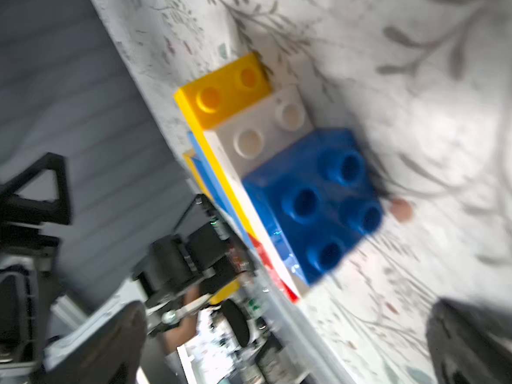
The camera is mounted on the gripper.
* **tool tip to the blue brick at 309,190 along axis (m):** 0.005
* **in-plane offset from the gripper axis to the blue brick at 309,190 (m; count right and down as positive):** [0.005, -0.042]
